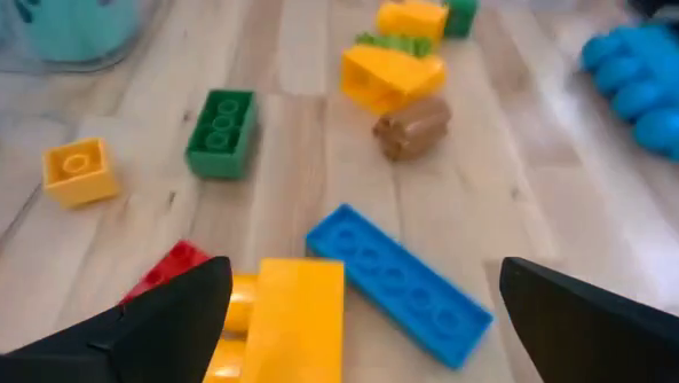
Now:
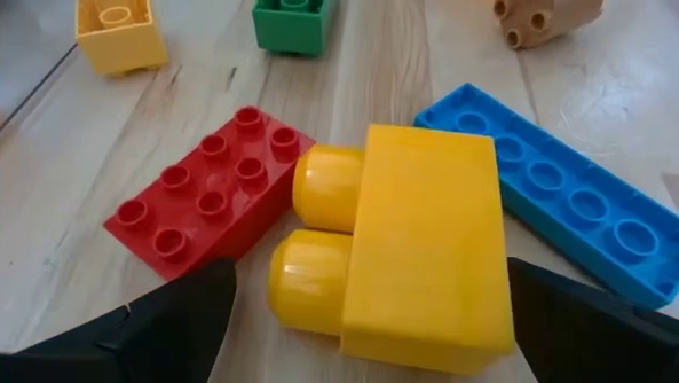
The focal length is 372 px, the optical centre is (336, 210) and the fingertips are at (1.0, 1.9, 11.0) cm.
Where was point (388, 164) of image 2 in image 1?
[275, 291]
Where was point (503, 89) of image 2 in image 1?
[378, 197]
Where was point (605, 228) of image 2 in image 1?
[429, 315]
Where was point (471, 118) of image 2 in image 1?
[345, 233]
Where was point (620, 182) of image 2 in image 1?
[441, 281]
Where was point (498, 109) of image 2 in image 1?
[365, 224]
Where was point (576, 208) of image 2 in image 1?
[413, 301]
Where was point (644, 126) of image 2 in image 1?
[476, 222]
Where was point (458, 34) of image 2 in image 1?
[349, 149]
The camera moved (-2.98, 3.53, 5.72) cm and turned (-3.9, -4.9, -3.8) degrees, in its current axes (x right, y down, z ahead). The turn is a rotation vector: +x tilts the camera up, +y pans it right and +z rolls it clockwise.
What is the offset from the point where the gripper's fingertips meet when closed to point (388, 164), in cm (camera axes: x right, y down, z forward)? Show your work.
Match in image 1: (275, 291)
Lens distortion: small
With the camera's turn undone = (275, 291) rotated by (3.9, 4.9, 3.8) degrees = (304, 261)
Disparity in y = 261 - 164 = 97 px
Pixels from centre = 261 - 210 = 51 px
Depth = (focal length * move down - pixels from centre * move ahead) / disparity = (372 * 3.53 - 51 * 5.72) / 97 = (1313.16 - 291.72) / 97 = 1021.44 / 97 = 10.5 cm
Right of the camera = (x - centre x) * depth / focal length = (388 - 336) * 10.5 / 372 = 1.5 cm
Down from the camera = (y - centre y) * depth / focal length = (164 - 210) * 10.5 / 372 = -1.3 cm
From the fingertips = (right, down, depth) - fingertips = (1.5, -1.3, 10.5) - (1.0, 1.9, 11.0) = (0.5, -3.2, -0.5) cm
Between the fingers? no
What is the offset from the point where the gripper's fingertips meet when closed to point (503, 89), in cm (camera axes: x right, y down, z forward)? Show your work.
Match in image 1: (378, 197)
Lens distortion: small
With the camera's turn undone = (378, 197) rotated by (3.9, 4.9, 3.8) degrees = (413, 175)
Disparity in x = 413 - 503 = -90 px
Pixels from centre = 413 - 336 = 77 px
Depth = (focal length * move right - pixels from centre * move ahead) / disparity = (372 * (-2.98) - 77 * 5.72) / (-90) = (-1108.56 - 440.44) / (-90) = -1549 / (-90) = 17.2 cm
Right of the camera = (x - centre x) * depth / focal length = (503 - 336) * 17.2 / 372 = 7.7 cm
Down from the camera = (y - centre y) * depth / focal length = (89 - 210) * 17.2 / 372 = -5.6 cm
From the fingertips = (right, down, depth) - fingertips = (7.7, -5.6, 17.2) - (1.0, 1.9, 11.0) = (6.7, -7.5, 6.2) cm
Between the fingers? no
